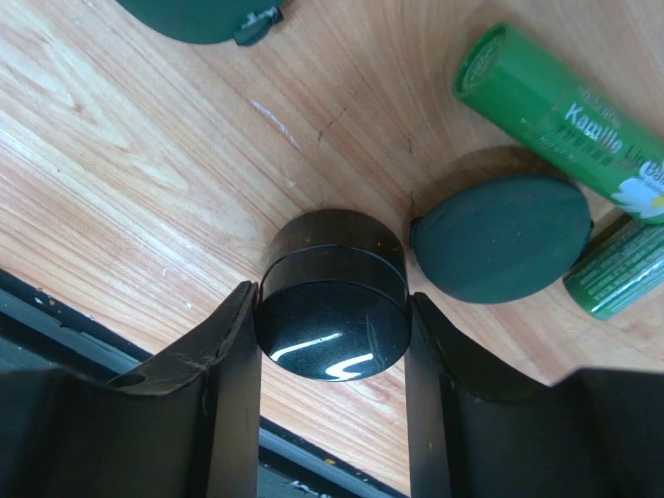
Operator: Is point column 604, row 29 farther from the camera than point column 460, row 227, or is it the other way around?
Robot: point column 460, row 227
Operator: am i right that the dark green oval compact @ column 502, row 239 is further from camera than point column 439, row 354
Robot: Yes
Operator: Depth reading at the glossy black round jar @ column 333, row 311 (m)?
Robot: 0.121
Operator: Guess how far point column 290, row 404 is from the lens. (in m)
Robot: 0.212
